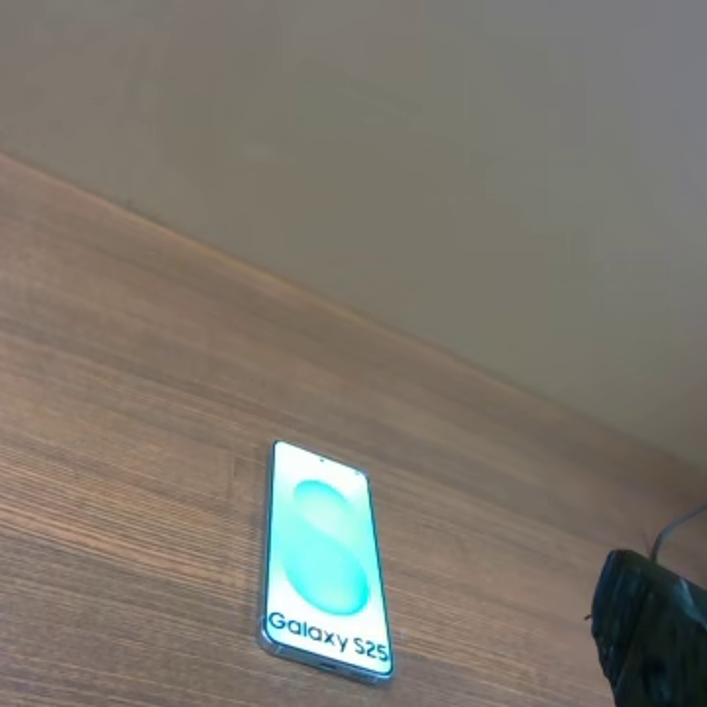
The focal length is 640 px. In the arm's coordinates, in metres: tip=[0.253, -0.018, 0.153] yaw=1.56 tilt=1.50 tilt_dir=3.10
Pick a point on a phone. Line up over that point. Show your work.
Phone: pixel (325, 605)
Where the gripper would land: below the picture
Gap right in the picture ≈ 0.099 m
Gap up in the picture ≈ 0.142 m
Picture right, in the arm's axes = (cos(yaw), sin(yaw)) = (cos(1.56), sin(1.56)) = (0.011, 1.000)
Picture up, in the arm's axes = (-sin(yaw), cos(yaw)) = (-1.000, 0.011)
Move = gap right × picture right + gap up × picture up = 0.099 × (0.011, 1.000) + 0.142 × (-1.000, 0.011) = (-0.141, 0.101) m
Target = tip + move = (0.253, -0.018) + (-0.141, 0.101) = (0.112, 0.083) m
Distance to move = √((-0.141)² + 0.101²) = 0.173 m
Lined up already (within 0.02 m)? 0.173 ≥ 0.02, so no
